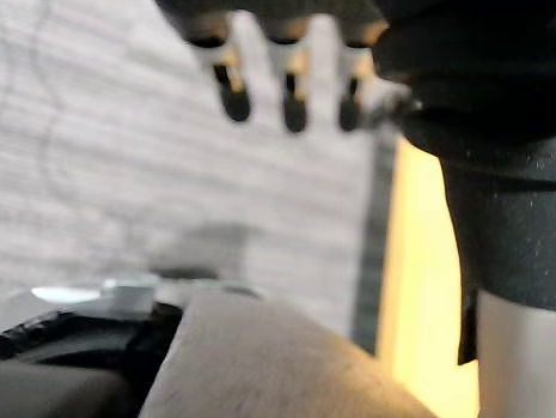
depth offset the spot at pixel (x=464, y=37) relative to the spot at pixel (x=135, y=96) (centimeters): -53.7
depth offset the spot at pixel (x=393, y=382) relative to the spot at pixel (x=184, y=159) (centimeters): -52.3
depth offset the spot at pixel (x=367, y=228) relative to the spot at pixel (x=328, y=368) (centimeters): 63.9
